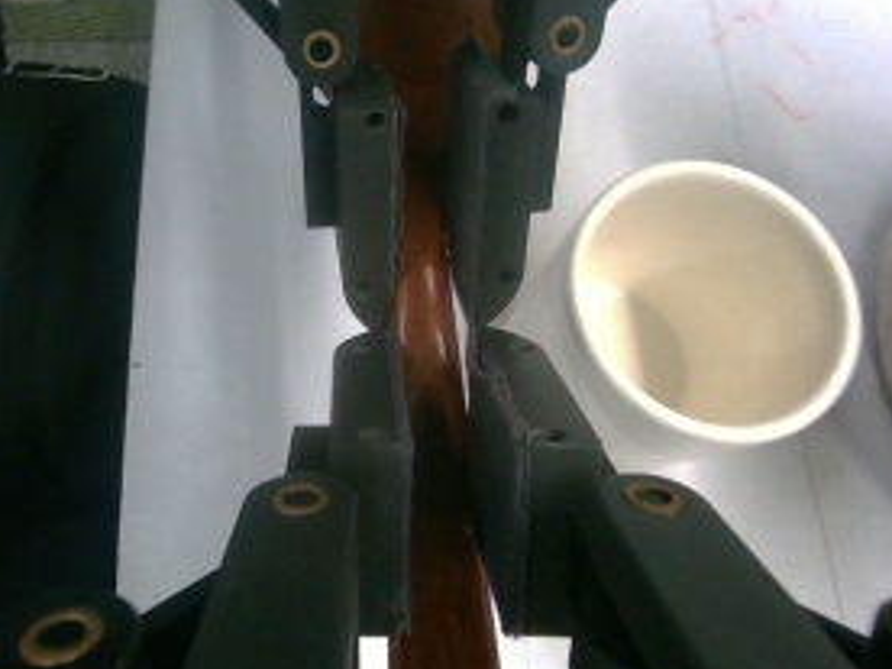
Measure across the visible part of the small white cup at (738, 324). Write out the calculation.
Physical size: about 6.2 cm
Opposite edges: (608, 194), (825, 411)
Size in pixels = sqrt((825 - 608)^2 + (411 - 194)^2) = 307 px
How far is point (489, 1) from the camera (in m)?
0.121
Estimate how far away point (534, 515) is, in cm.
7.3
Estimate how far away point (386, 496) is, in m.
0.073
